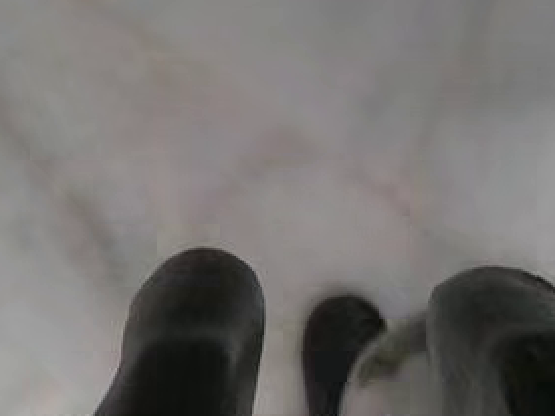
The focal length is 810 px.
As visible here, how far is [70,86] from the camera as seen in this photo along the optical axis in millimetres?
590

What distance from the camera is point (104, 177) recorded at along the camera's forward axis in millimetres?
590

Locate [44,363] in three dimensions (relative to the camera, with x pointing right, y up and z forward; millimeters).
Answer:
(-173, -116, 587)

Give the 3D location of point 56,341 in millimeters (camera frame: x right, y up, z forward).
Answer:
(-164, -100, 588)

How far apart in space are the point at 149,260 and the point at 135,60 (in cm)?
14.8

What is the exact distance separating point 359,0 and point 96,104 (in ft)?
0.69

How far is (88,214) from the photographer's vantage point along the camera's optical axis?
589 millimetres

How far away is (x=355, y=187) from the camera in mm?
597

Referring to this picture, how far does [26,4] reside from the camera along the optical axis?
1.933 ft

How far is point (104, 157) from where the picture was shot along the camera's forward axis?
590mm

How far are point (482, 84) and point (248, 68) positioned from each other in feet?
0.58

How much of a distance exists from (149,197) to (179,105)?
71mm

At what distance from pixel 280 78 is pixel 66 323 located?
0.793 ft

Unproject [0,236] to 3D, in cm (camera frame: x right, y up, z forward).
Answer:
(-20.4, -2.1, 58.7)

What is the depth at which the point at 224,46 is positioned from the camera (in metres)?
0.59

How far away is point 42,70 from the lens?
58.9 cm

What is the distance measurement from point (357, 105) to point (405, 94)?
3.7 centimetres

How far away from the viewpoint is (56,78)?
58.9cm
